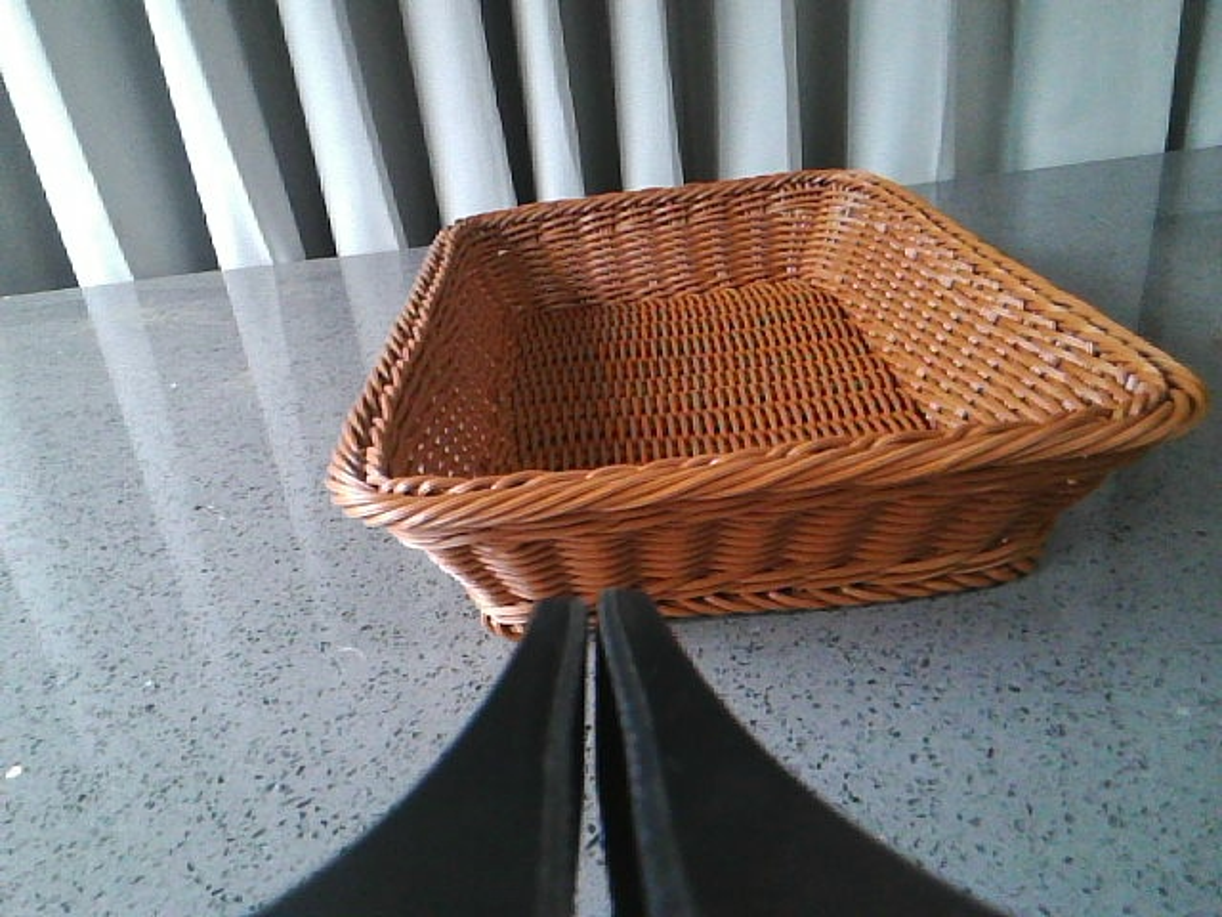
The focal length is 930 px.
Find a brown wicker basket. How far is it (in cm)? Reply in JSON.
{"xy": [757, 392], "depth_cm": 41.0}
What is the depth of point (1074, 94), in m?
0.744
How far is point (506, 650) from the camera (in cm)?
29.1
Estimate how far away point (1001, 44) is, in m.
0.747
